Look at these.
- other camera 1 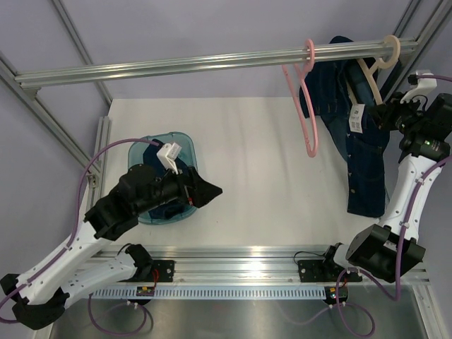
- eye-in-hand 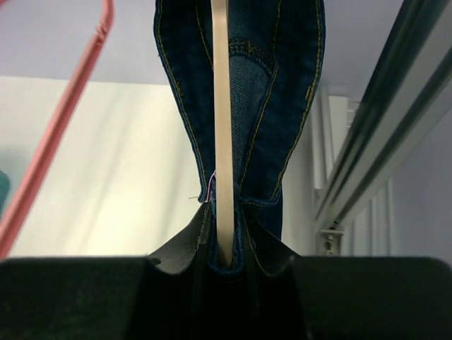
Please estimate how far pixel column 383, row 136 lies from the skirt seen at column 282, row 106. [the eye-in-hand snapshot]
8.2cm.

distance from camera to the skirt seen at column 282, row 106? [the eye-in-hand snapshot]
18.2cm.

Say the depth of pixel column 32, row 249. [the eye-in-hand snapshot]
54.3cm.

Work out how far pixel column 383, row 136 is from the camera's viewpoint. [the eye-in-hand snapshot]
20.2cm.

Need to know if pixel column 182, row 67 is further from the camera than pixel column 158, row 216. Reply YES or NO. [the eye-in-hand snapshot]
NO.

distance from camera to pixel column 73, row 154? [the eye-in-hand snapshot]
64.1cm.

